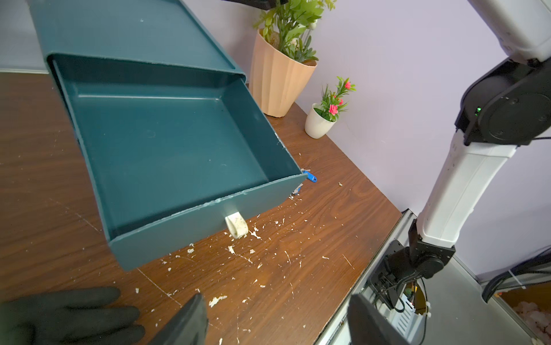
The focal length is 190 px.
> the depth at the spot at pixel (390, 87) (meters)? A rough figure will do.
approx. 0.62 meters
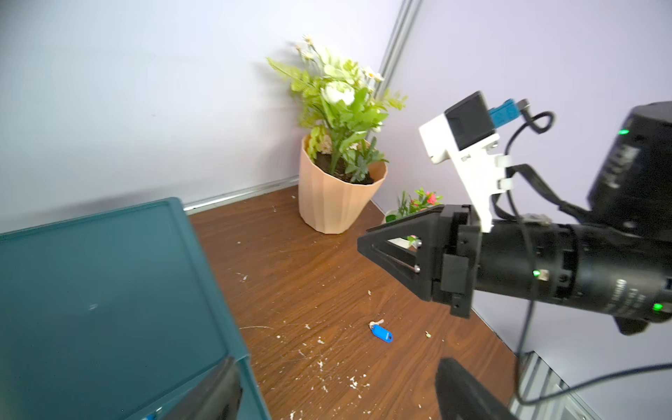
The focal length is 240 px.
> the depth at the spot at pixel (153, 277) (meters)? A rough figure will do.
approx. 0.23 meters
